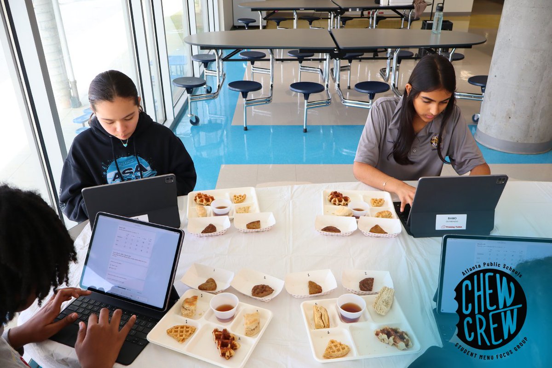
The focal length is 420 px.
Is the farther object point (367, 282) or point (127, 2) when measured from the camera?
point (127, 2)

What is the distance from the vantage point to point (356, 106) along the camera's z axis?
498 cm

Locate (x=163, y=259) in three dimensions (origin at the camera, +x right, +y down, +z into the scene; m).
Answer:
(-0.33, 0.22, 1.20)

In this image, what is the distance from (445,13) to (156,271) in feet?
38.1

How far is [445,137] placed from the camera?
2.04 m

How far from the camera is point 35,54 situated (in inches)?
79.0

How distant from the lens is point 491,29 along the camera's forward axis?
9.52 metres

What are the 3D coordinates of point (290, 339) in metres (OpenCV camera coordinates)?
(0.04, 0.43, 1.16)

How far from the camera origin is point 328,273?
1.39 m

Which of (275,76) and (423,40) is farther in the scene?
(275,76)

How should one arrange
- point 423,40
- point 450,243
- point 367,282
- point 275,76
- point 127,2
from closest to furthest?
point 450,243 → point 367,282 → point 127,2 → point 423,40 → point 275,76

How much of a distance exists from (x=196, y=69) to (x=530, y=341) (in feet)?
21.1

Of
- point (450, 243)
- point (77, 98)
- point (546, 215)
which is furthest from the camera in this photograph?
point (77, 98)

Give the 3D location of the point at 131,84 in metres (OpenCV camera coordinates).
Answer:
(-0.62, -0.43, 1.79)

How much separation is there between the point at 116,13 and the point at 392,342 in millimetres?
3335

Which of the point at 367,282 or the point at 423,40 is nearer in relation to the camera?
the point at 367,282

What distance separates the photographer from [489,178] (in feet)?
4.95

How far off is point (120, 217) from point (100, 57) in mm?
2213

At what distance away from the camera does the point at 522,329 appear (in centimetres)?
86

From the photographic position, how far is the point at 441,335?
1.09 m

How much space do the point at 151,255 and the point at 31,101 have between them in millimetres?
1329

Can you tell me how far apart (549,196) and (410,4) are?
19.1ft

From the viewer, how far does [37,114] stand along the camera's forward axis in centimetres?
213
